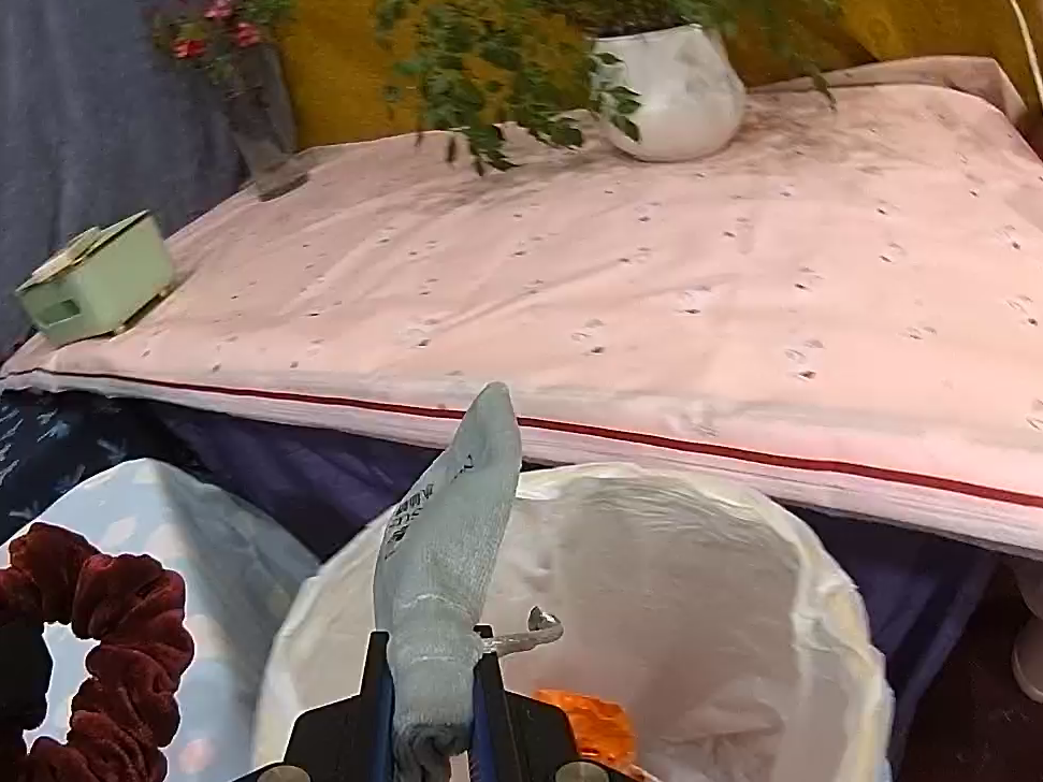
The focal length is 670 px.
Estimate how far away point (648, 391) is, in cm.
31.7
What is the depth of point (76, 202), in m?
1.008
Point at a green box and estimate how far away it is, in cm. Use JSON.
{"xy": [90, 289], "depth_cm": 69.3}
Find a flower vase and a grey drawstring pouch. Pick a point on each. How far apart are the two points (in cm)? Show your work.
Flower vase: pixel (275, 168), depth ≈ 106.7 cm
Grey drawstring pouch: pixel (448, 526), depth ≈ 14.3 cm
Offset in the image plane ≈ 64.6 cm
Depth offset = 106.7 - 14.3 = 92.4 cm
Total distance = √(offset in the image plane² + depth offset²) = √(64.6² + 92.4²) = 112.7 cm
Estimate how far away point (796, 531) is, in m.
0.242
